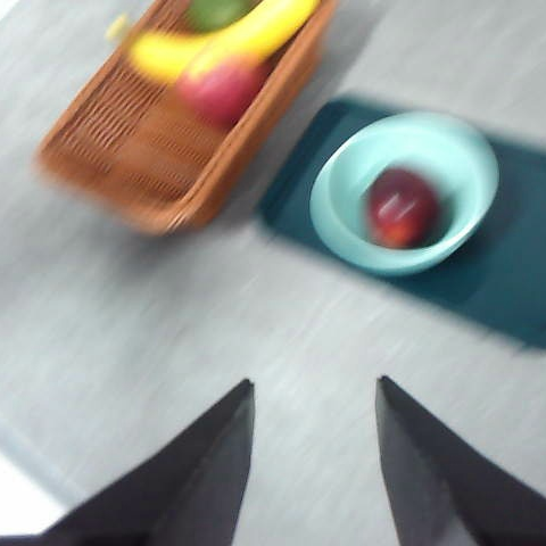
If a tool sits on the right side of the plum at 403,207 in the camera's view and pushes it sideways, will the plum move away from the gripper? no
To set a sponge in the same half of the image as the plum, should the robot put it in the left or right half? right
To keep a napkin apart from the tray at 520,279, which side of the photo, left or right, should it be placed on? left
